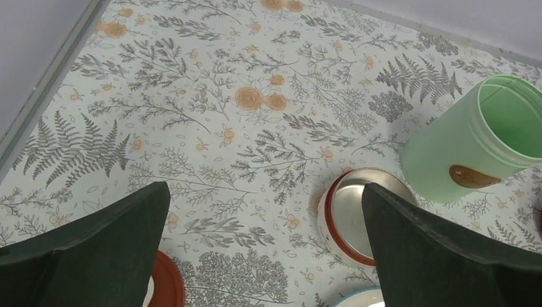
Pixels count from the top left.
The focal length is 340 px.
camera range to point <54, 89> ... 0.445 metres
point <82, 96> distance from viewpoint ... 0.446 metres
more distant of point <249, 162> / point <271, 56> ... point <271, 56>
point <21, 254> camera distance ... 0.072 metres
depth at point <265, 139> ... 0.469 metres
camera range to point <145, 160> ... 0.427 metres
